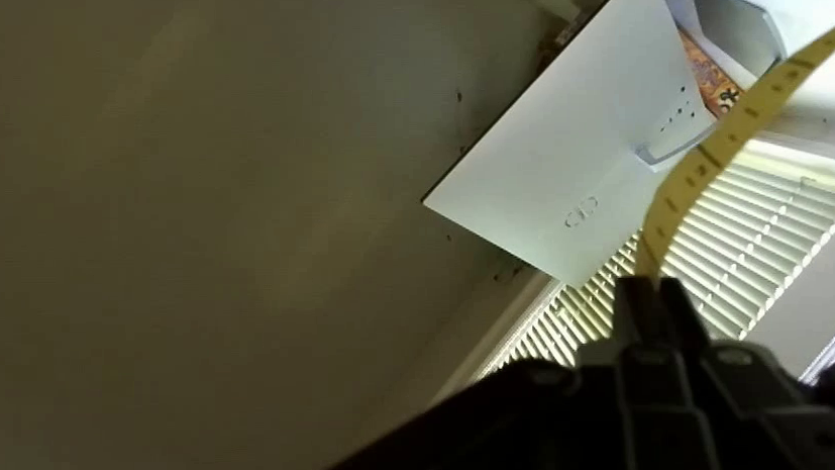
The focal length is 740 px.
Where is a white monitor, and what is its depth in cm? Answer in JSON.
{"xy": [548, 186], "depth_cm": 96.7}
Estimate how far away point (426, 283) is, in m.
1.871
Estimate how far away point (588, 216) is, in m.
1.107
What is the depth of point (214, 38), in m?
1.632
